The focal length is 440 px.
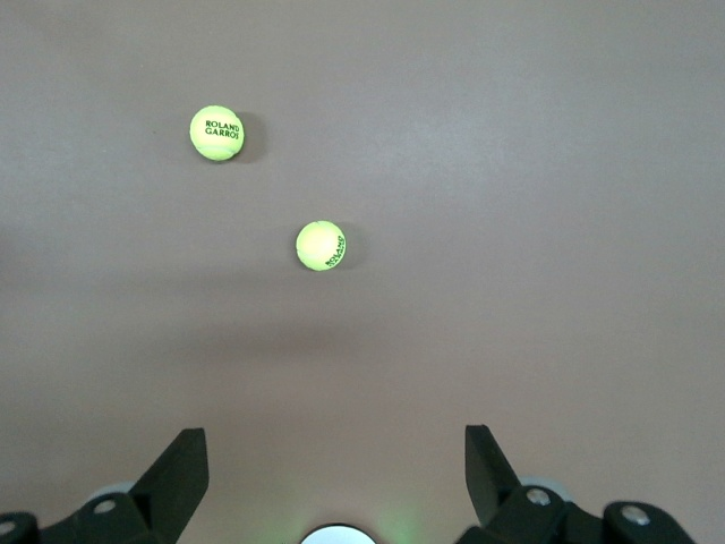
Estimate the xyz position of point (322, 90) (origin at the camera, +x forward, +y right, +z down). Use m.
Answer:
(0.600, -0.059, -0.252)

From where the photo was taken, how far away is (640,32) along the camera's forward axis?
1.909ft

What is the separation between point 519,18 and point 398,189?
27.7 cm

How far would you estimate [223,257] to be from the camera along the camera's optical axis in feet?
2.104

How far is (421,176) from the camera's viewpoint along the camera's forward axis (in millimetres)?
618

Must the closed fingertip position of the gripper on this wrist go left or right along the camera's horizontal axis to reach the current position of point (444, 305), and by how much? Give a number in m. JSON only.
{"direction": "right", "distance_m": 0.128}

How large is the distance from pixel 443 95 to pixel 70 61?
0.515 metres

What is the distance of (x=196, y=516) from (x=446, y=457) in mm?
422

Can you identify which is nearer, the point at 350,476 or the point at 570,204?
the point at 570,204

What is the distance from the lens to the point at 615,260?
635mm

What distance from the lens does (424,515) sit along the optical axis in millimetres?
710

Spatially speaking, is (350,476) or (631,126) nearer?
(631,126)

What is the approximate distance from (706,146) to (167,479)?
2.483ft

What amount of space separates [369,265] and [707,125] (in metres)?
0.507

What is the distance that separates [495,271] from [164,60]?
550 millimetres

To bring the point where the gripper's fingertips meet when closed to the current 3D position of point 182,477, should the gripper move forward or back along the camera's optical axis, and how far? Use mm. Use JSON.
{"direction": "back", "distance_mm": 33}

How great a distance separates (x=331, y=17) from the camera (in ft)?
1.915

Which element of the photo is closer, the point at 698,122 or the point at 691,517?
the point at 698,122

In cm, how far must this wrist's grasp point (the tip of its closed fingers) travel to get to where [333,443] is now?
56.7

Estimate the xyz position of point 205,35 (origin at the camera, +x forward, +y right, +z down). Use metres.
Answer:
(0.590, -0.217, -0.323)

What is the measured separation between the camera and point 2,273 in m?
0.647

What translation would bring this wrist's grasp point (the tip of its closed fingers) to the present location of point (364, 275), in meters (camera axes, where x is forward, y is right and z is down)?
(0.480, 0.009, -0.057)

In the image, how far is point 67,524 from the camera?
0.343 feet

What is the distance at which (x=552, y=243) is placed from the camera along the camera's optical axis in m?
0.632

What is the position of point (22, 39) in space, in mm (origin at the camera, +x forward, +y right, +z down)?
(593, -467, -320)
